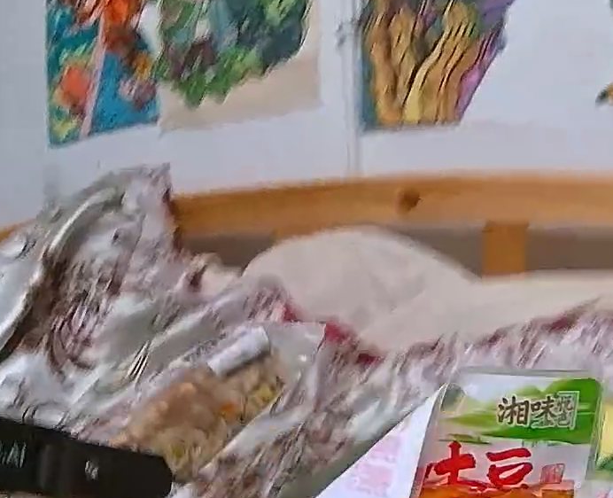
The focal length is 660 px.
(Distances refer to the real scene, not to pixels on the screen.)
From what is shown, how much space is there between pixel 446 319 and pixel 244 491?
29.8 centimetres

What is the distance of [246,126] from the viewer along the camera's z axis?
89.7 centimetres

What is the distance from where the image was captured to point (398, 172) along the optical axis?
2.671 feet

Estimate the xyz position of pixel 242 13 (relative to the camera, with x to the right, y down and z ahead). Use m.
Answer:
(-0.101, -0.329, 0.883)

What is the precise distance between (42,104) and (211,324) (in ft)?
2.139

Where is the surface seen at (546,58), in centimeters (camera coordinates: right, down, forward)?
(26.3, -23.3, 72.0)

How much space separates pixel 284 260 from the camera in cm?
75.5

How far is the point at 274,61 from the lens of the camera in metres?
0.869

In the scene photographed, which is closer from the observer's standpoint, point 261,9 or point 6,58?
point 261,9

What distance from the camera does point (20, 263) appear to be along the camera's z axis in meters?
0.634

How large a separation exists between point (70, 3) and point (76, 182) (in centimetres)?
30.9

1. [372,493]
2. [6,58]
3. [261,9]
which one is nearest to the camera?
[372,493]

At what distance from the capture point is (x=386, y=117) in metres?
0.812

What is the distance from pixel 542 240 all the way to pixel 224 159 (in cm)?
45.0

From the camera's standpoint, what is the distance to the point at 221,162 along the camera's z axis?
0.921 m

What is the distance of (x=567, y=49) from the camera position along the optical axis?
70.8cm

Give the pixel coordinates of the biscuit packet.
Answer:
(223, 395)

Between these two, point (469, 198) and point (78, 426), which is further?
point (469, 198)
